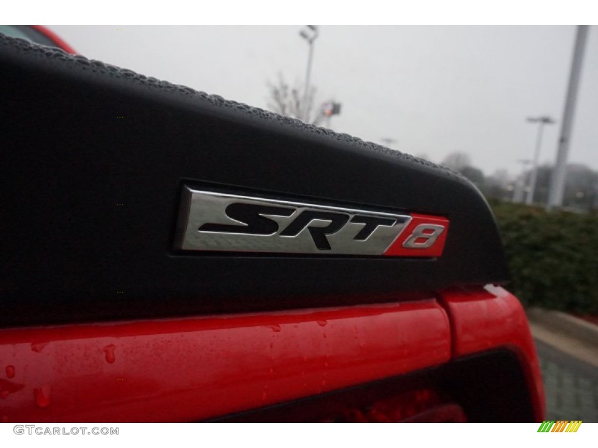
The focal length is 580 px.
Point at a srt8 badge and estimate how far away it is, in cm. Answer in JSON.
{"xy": [301, 227], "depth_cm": 25.2}
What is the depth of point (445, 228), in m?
0.29
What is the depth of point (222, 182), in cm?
22.9
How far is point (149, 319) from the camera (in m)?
0.23
